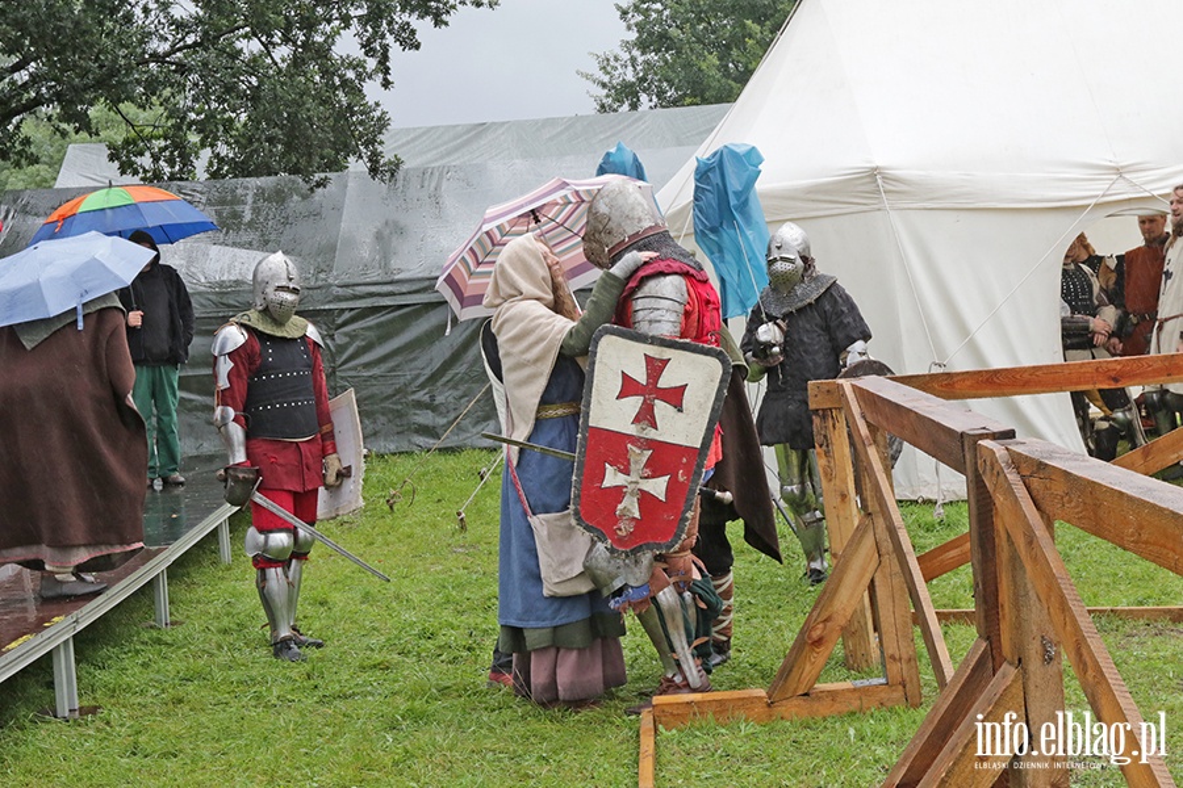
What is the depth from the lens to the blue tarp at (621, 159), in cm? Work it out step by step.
Edge pixels: (595, 174), (646, 174)
True span parallel to the image plane ≈ 25.4 cm
Span in the image = 646 - 595 = 51 px
Focal length ≈ 1410 px
Depth = focal length · true span / span in the image = 1410 · 25.4 / 51 = 702.2 cm
